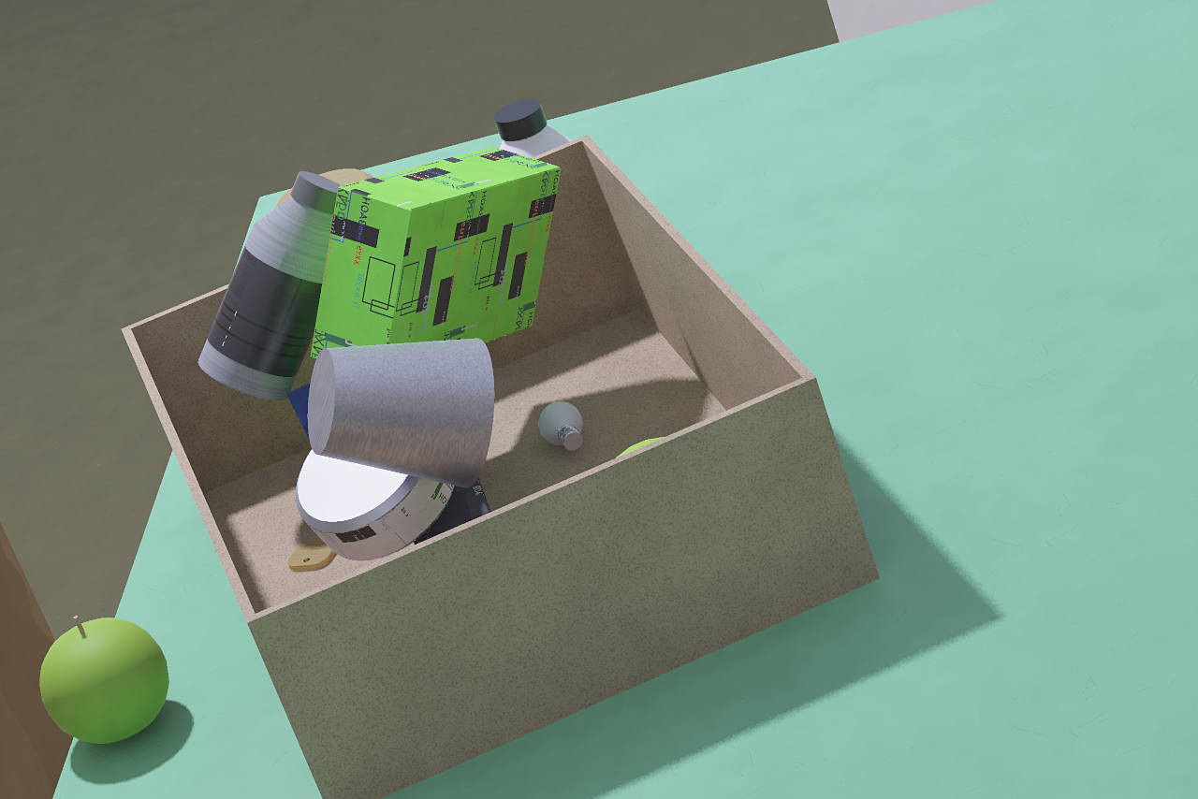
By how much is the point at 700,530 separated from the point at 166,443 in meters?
2.33

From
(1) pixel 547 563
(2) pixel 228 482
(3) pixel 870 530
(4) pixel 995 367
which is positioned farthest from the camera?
(2) pixel 228 482

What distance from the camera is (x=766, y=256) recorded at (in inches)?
77.82

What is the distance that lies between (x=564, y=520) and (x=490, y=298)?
284mm

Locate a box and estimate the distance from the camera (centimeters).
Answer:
[437,252], 173.0 centimeters

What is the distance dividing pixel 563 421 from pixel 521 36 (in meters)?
2.89

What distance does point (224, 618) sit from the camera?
1788 mm

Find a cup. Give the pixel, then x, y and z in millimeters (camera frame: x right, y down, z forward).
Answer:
(405, 408), at (-98, 5, 1622)

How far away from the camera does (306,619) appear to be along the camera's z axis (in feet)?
5.02

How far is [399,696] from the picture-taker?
1.56 metres

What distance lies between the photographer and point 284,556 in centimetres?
182.4

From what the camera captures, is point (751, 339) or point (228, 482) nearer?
point (751, 339)

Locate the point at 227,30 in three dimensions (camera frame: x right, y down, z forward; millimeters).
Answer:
(-590, -587, 5085)

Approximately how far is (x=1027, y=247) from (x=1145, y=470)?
0.28 meters

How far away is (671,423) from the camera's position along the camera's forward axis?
5.970 ft

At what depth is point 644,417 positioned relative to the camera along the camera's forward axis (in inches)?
72.27

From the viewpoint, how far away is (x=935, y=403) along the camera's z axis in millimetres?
1752

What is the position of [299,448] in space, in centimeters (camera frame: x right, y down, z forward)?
(-18.1, 3.0, 193.2)

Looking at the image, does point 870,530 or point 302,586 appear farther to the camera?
point 302,586
